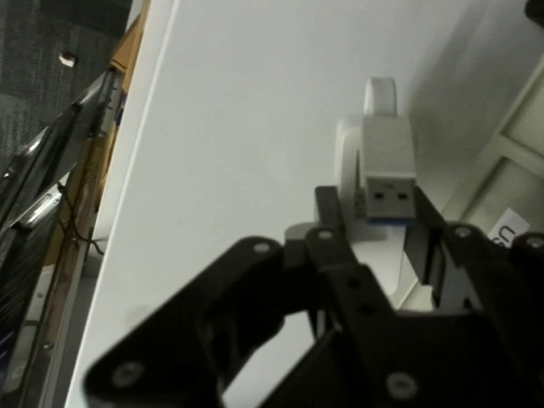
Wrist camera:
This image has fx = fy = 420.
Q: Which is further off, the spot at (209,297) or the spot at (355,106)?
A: The spot at (355,106).
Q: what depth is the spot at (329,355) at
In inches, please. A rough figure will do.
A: Approx. 3 inches.
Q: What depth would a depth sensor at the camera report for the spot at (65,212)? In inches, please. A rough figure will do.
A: Approx. 28 inches.
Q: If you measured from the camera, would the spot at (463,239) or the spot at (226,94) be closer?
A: The spot at (463,239).
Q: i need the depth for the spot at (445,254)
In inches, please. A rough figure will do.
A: Approx. 5 inches.
